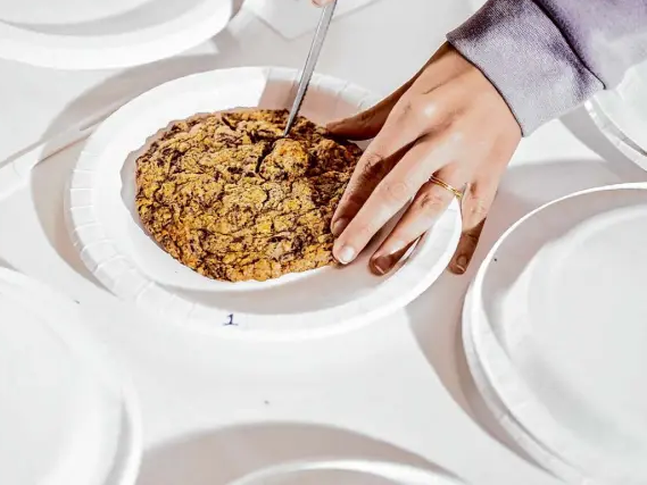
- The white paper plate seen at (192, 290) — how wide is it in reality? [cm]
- 20.9 centimeters
